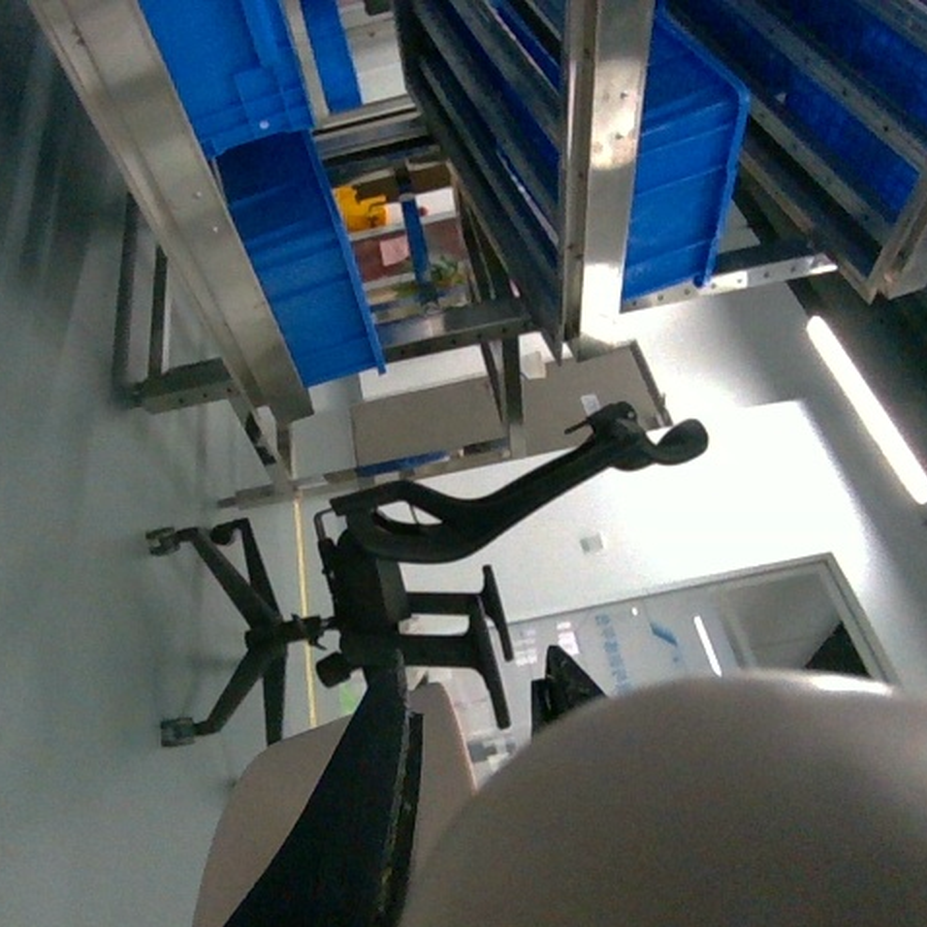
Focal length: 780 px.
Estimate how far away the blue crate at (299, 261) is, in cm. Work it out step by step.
Physical size ≈ 15.0 cm
Edges: (259, 276), (349, 244)
Size in the image = √((349 - 259)² + (276 - 244)²) = 96 px
Distance = focal length · physical size / size in the image = 780 · 15.0 / 96 = 121.9 cm
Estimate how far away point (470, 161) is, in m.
1.68
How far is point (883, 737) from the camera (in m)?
0.07
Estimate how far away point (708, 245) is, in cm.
129.1
